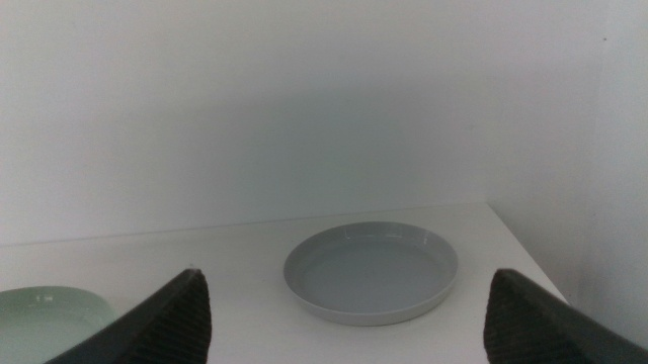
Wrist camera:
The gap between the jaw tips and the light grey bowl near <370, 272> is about 0.396 meters.
